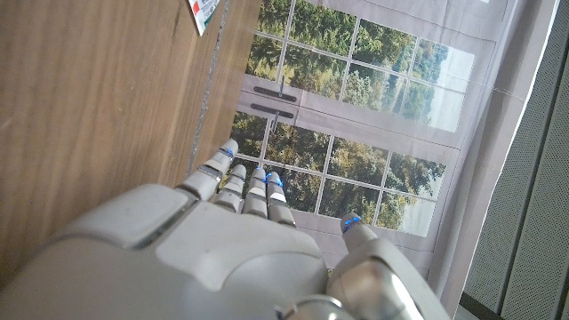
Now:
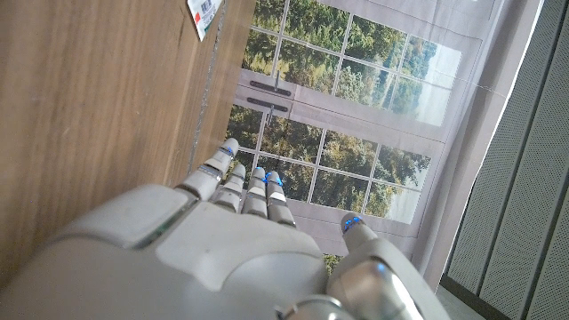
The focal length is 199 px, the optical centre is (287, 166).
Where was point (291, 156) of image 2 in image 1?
[297, 164]
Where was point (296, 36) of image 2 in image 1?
[301, 41]
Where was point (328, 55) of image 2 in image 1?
[335, 59]
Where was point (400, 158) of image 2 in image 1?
[413, 166]
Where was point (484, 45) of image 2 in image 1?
[498, 47]
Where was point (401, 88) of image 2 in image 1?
[412, 92]
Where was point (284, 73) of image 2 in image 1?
[290, 78]
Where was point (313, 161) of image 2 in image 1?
[320, 169]
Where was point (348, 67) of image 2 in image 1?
[355, 71]
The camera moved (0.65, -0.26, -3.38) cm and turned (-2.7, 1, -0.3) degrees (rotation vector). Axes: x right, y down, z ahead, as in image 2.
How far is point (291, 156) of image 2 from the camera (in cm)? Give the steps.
Match in image 1: (297, 164)
Lens distortion: small
Corrected for the turn = (297, 164) rotated by (2.7, -1, 0.3) degrees = (294, 155)
Parallax in x = 294 - 291 = 3 px, too small to triangulate
Depth ≈ 63.3 cm
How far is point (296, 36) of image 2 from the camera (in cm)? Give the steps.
Match in image 1: (301, 41)
Lens distortion: small, but non-square pixels can throw off triangulation
Depth ≈ 59.8 cm
